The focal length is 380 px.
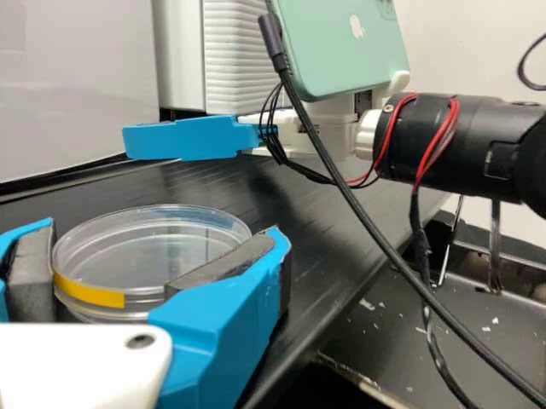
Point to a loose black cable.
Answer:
(366,221)

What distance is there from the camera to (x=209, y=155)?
0.308 m

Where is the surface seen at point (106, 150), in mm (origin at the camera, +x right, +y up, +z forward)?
(-168, 52, 394)

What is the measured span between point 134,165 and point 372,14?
0.270 meters

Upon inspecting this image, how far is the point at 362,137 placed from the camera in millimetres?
253

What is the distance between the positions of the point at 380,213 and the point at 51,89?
29.4 cm

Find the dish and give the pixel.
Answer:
(146, 259)

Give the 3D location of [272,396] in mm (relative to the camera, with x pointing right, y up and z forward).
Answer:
(1, -70, 138)

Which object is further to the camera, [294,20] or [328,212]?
[328,212]

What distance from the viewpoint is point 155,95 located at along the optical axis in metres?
0.446

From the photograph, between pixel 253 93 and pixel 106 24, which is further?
pixel 253 93

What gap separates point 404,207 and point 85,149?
0.299m

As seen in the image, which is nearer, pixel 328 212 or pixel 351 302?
pixel 351 302

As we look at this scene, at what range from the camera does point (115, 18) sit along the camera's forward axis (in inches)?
14.85

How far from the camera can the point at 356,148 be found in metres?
0.260

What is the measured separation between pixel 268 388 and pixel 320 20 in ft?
0.597

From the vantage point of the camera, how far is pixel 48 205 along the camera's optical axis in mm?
285

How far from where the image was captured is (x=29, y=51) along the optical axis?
30.4 cm

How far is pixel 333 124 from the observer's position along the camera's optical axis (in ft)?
0.838
